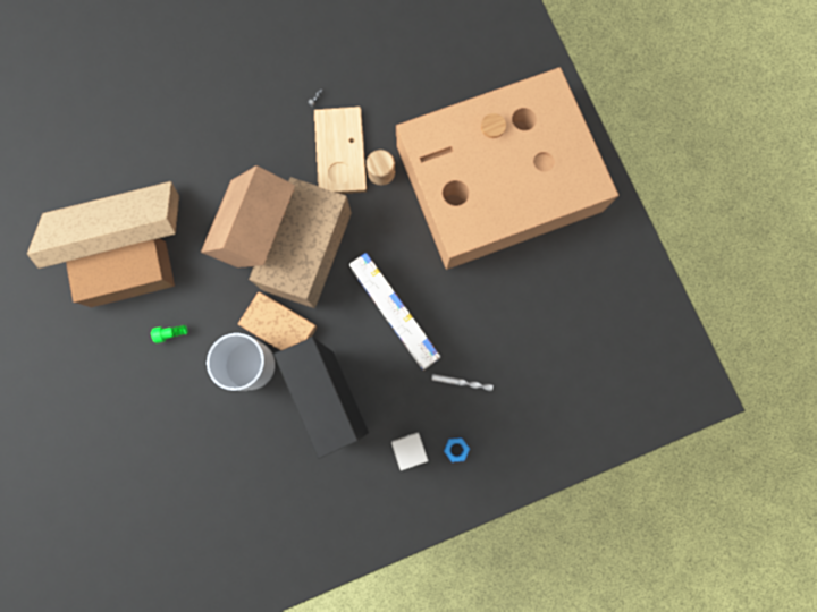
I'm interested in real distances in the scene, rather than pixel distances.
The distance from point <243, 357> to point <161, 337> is 102 millimetres.
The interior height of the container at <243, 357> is 64 millimetres.
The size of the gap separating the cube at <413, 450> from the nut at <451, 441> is 23 millimetres.
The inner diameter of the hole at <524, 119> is 30 millimetres.
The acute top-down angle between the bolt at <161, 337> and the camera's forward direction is 77°.
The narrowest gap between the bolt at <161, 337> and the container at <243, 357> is 57 millimetres.
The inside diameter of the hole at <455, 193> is 33 millimetres.
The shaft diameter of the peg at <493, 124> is 30 millimetres.
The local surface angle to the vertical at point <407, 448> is 90°.
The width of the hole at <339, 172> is 30 millimetres.
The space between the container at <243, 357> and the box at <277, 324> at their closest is 5 millimetres.
